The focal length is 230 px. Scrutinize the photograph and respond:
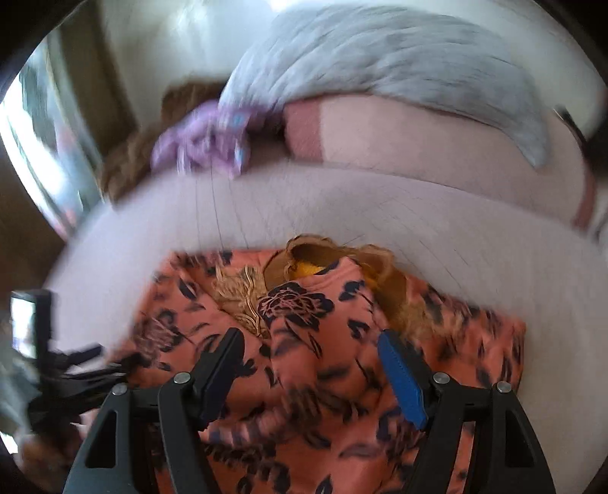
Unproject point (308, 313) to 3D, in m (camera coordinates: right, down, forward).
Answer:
(0.000, 0.038, 0.191)

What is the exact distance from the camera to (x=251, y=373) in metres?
0.182

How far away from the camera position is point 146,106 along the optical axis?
0.698 metres

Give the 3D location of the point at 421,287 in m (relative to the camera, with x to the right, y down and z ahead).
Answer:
(0.117, 0.021, 0.219)

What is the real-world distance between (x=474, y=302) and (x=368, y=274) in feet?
0.427

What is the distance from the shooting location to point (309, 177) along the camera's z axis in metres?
0.395

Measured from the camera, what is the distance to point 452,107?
0.246 metres

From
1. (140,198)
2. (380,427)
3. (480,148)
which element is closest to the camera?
(380,427)

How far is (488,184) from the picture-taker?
31.5cm

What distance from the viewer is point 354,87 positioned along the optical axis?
0.956 feet

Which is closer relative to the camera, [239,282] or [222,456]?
[222,456]

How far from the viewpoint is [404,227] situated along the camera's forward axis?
29.5 cm

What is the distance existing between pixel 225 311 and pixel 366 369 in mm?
154

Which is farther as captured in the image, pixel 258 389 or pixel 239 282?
pixel 239 282

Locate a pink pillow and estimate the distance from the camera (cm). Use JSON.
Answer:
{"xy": [418, 151], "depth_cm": 34.3}

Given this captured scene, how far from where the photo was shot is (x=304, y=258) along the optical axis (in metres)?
0.251

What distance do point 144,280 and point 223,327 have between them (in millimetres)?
179

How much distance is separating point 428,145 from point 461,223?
0.152 metres

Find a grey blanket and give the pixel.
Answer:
[399, 61]
